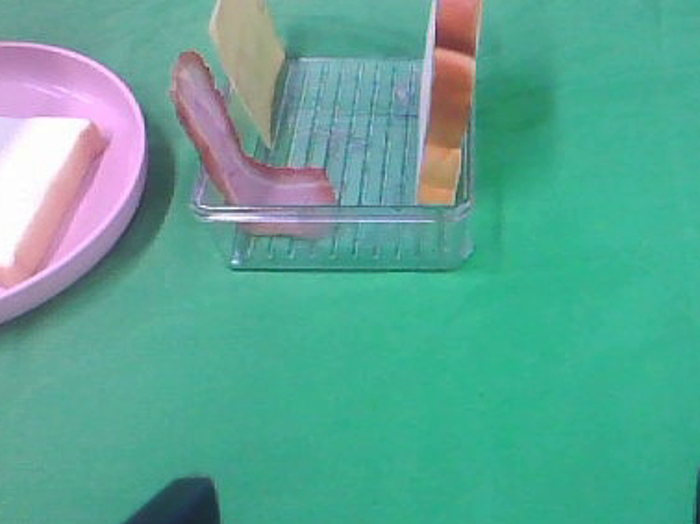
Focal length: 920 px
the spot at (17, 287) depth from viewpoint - 44.4 cm
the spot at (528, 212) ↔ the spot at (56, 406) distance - 24.7 cm
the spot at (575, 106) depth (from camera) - 52.9 cm
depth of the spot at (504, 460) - 38.7 cm
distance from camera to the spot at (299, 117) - 54.5 cm
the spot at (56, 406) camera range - 43.1 cm
